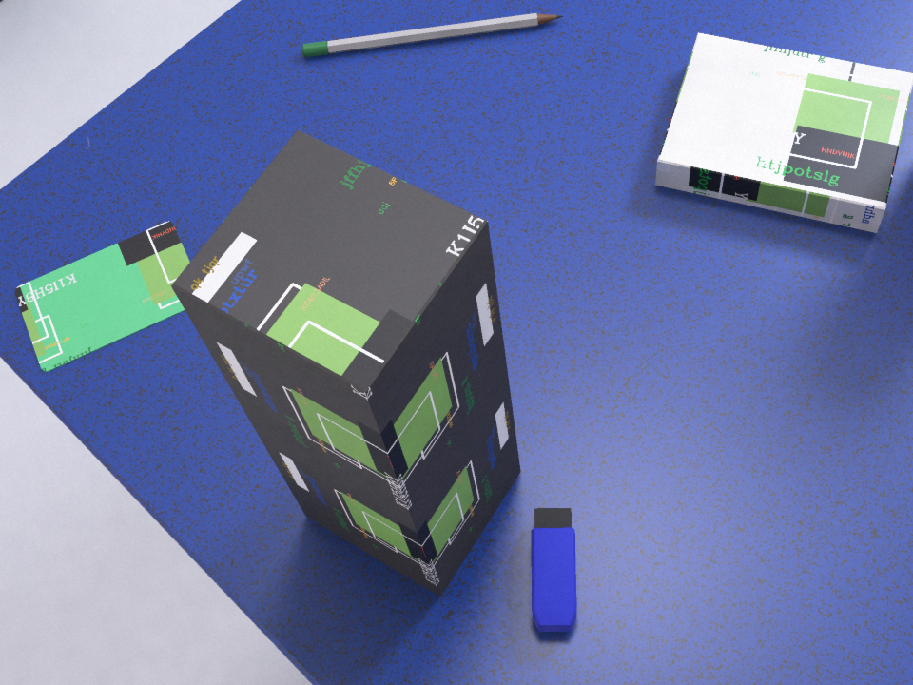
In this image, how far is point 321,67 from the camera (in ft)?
2.24

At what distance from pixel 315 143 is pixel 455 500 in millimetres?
161

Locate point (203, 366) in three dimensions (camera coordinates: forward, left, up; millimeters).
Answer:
(604, 121, -12)

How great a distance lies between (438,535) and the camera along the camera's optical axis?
0.49m

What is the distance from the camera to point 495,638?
53.0 centimetres

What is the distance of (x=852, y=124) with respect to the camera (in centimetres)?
60.8

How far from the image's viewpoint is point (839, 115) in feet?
2.00

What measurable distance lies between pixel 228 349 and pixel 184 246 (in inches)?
9.73

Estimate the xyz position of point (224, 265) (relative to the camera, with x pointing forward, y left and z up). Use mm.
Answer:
(382, 71, 23)

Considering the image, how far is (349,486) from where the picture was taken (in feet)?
1.53

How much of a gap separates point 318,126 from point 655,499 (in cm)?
26.9

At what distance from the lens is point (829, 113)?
24.09 inches

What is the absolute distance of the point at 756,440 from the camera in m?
0.56

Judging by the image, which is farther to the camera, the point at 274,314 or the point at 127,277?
the point at 127,277

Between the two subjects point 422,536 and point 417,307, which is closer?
point 417,307

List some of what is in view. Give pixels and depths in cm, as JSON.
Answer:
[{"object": "card", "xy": [104, 296], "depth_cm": 62.7}, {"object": "box", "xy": [786, 131], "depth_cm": 60.9}]

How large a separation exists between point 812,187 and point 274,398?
301 mm

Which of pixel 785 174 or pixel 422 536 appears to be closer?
pixel 422 536
